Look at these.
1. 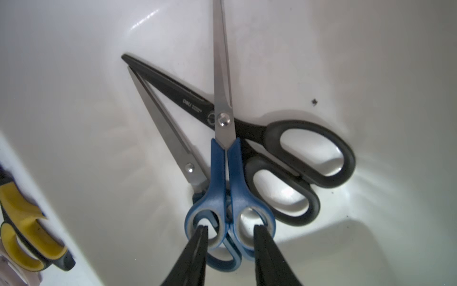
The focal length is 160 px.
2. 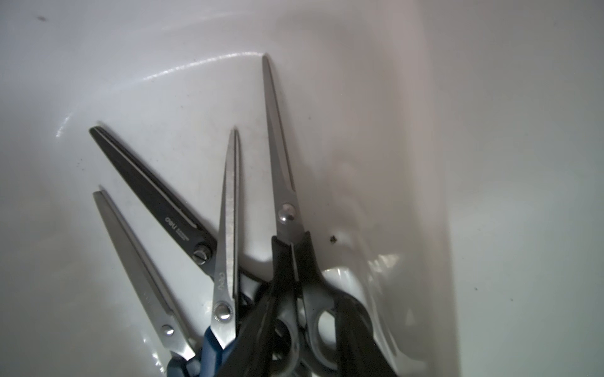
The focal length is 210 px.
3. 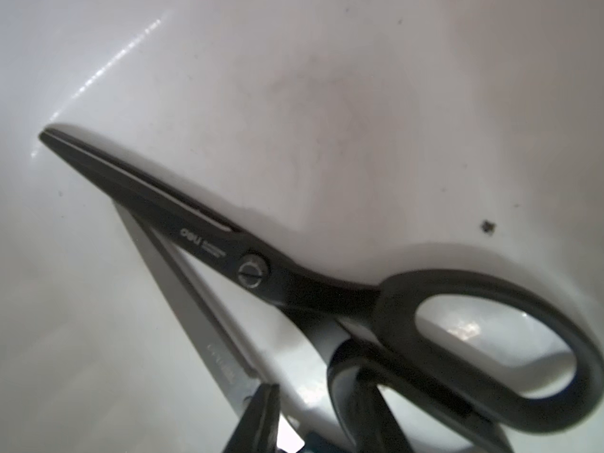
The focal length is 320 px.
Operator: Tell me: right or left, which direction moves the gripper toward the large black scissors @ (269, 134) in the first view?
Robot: Right
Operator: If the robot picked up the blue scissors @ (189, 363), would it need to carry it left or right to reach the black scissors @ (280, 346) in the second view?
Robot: Right
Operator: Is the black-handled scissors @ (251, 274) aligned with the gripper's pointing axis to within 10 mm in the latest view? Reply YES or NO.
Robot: NO
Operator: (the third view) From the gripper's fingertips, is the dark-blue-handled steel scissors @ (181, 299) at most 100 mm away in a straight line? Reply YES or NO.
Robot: YES
